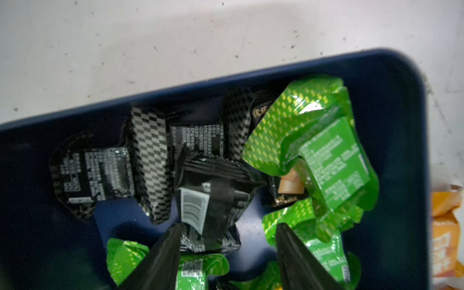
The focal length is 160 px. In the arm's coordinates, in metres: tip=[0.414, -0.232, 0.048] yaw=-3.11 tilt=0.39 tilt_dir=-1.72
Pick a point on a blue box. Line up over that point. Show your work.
Blue box: at (52, 252)
Spot straight below the gripper: (229, 233)
Error right in the image ≈ -0.095 m
Error up in the image ≈ -0.004 m
Image right, in the arm's axes = (cos(yaw), sin(yaw)) = (cos(-3.11), sin(-3.11)) = (-1.000, -0.032)
Image up, in the arm's axes = (-sin(yaw), cos(yaw)) = (0.032, -1.000)
Move = error right * image right + error up * image up = -0.095 * (-1.000, -0.032) + (-0.004) * (0.032, -1.000) = (0.095, 0.007) m
Goal = tip + move = (0.414, -0.232) + (0.095, 0.007) = (0.509, -0.225) m
Distance to move = sqrt(0.095^2 + 0.007^2) = 0.095 m
Already lined up (within 0.02 m)? 0.095 >= 0.02, so no
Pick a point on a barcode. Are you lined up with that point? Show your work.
Barcode: at (194, 199)
Spot straight below the gripper: (229, 233)
Error right in the image ≈ -0.018 m
Error up in the image ≈ 0.024 m
Image right, in the arm's axes = (cos(yaw), sin(yaw)) = (cos(-3.11), sin(-3.11)) = (-1.000, -0.032)
Image up, in the arm's axes = (-sin(yaw), cos(yaw)) = (0.032, -1.000)
Move = error right * image right + error up * image up = -0.018 * (-1.000, -0.032) + 0.024 * (0.032, -1.000) = (0.019, -0.023) m
Goal = tip + move = (0.414, -0.232) + (0.019, -0.023) = (0.433, -0.255) m
Distance to move = sqrt(0.019^2 + (-0.023)^2) = 0.030 m
Lined up (within 0.02 m)? 0.030 >= 0.02, so no
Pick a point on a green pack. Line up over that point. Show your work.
Green pack: at (305, 136)
Spot straight below the gripper: (229, 233)
Error right in the image ≈ 0.043 m
Error up in the image ≈ 0.054 m
Image right, in the arm's axes = (cos(yaw), sin(yaw)) = (cos(-3.11), sin(-3.11)) = (-1.000, -0.032)
Image up, in the arm's axes = (-sin(yaw), cos(yaw)) = (0.032, -1.000)
Move = error right * image right + error up * image up = 0.043 * (-1.000, -0.032) + 0.054 * (0.032, -1.000) = (-0.041, -0.055) m
Goal = tip + move = (0.414, -0.232) + (-0.041, -0.055) = (0.373, -0.287) m
Distance to move = sqrt((-0.041)^2 + (-0.055)^2) = 0.069 m
Already lined up (within 0.02 m)? 0.069 >= 0.02, so no
